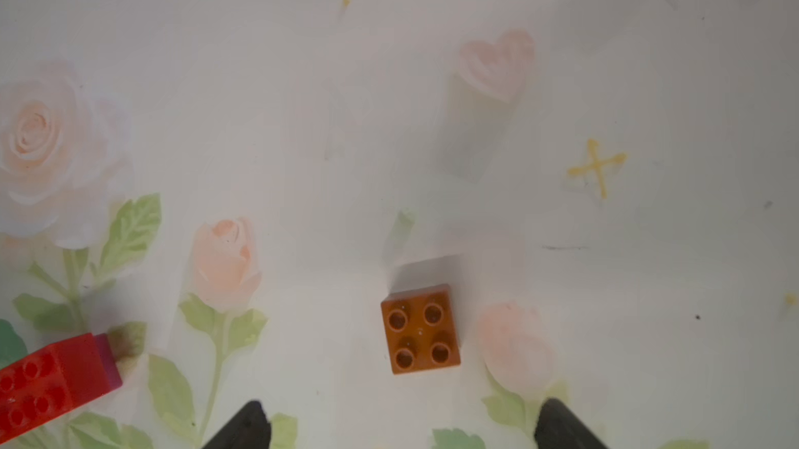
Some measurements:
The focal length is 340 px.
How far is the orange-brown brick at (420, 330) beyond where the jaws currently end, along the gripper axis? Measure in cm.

Approximately 5.5 centimetres

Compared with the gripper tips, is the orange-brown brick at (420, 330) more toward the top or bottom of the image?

Top

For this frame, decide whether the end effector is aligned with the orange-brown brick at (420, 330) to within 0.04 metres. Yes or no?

Yes

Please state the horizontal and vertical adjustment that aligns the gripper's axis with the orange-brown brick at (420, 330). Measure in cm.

0.7 centimetres right and 2.4 centimetres down

